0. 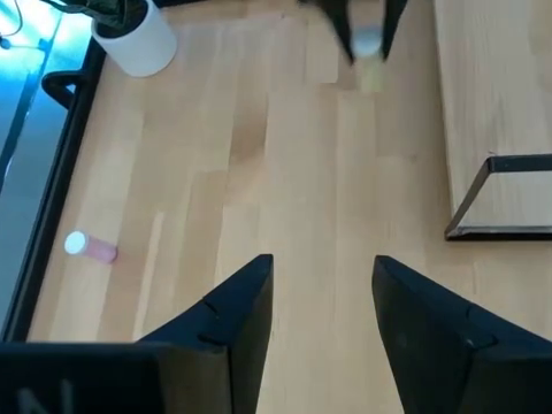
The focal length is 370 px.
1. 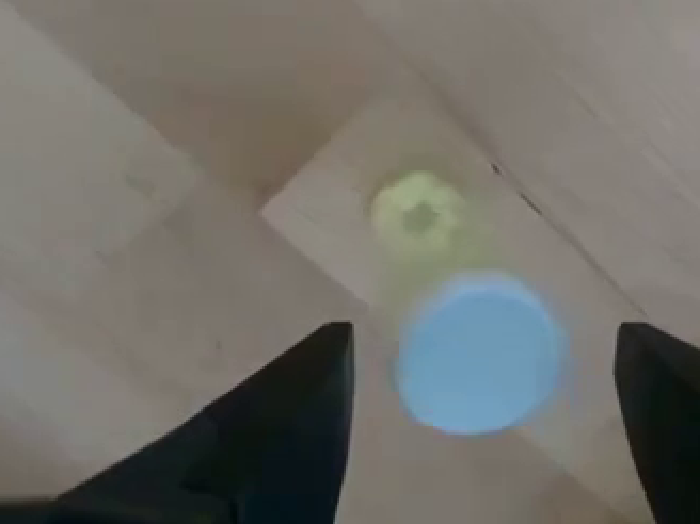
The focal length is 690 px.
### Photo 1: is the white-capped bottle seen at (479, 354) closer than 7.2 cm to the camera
No

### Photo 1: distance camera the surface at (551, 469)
19.8 cm

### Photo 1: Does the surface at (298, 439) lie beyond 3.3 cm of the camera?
Yes

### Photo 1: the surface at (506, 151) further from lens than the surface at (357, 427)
No

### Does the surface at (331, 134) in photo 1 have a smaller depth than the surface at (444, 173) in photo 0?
Yes

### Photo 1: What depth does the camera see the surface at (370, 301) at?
16.9 cm

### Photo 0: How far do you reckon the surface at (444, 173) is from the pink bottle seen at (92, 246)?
41.5 cm

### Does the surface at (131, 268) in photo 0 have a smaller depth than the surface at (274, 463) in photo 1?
No

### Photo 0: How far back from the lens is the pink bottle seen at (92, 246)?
44.2 cm

